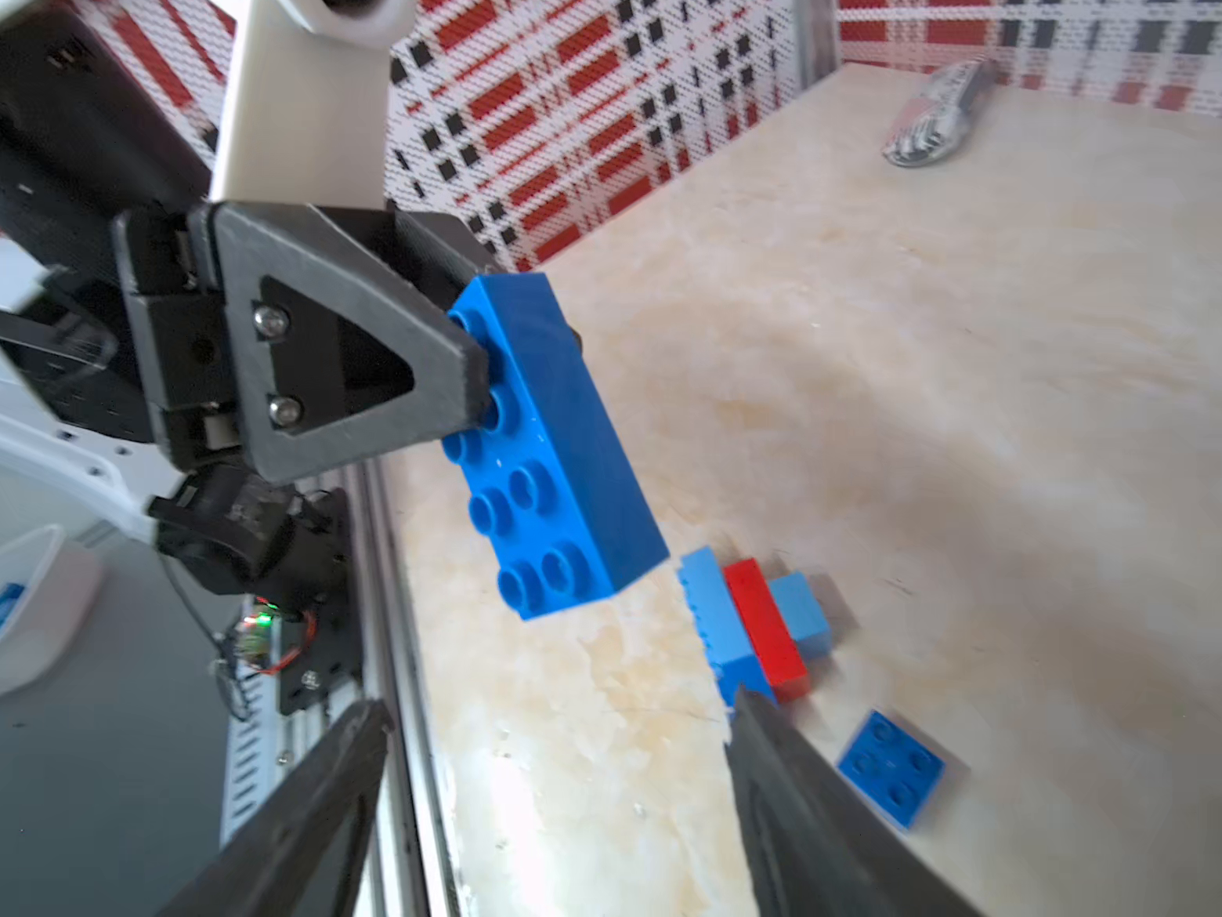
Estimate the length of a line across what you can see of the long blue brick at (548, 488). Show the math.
Physical size ~ 6.2 cm
Opposite edges: (464, 293), (596, 600)
Apparent size = sqrt((596 - 464)**2 + (600 - 293)**2) = 334 px
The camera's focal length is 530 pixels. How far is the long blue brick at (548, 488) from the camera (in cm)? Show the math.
Distance from the camera = focal length * physical size / apparent size = 530 * 6.2 / 334 = 9.8 cm
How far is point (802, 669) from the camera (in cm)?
25.9
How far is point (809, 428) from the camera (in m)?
0.374
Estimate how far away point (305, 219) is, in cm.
12.5
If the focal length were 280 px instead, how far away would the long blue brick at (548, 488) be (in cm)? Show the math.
Distance from the camera = focal length * physical size / apparent size = 280 * 6.2 / 334 = 5.2 cm
